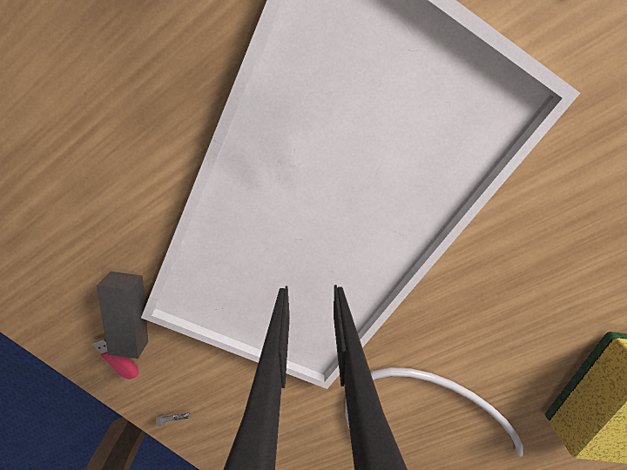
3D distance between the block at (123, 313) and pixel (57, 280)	6 centimetres
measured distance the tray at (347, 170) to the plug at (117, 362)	24 centimetres
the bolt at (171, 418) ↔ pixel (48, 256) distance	18 centimetres
